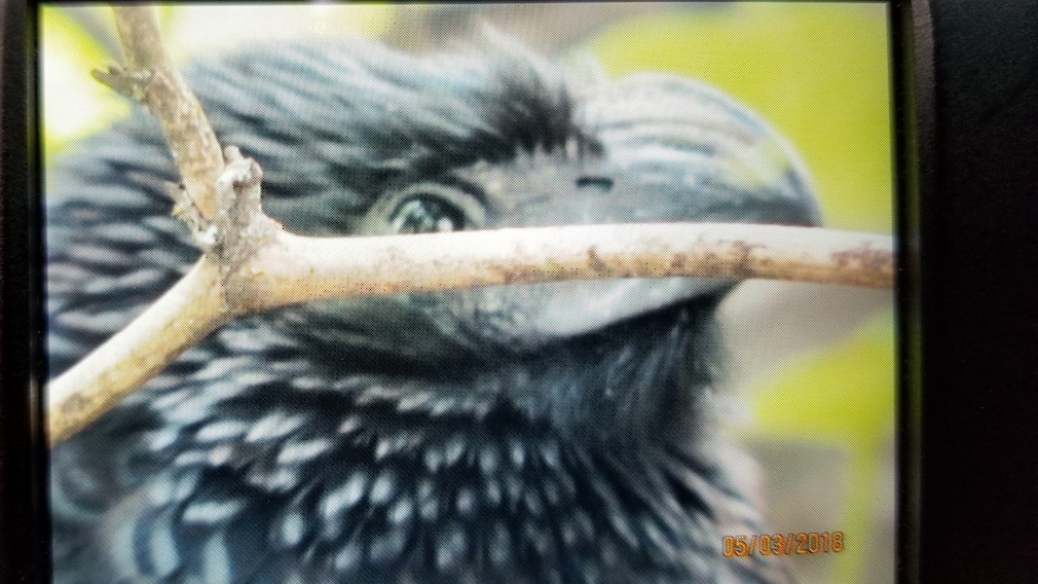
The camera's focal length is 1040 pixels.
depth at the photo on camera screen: 6.8 centimeters.
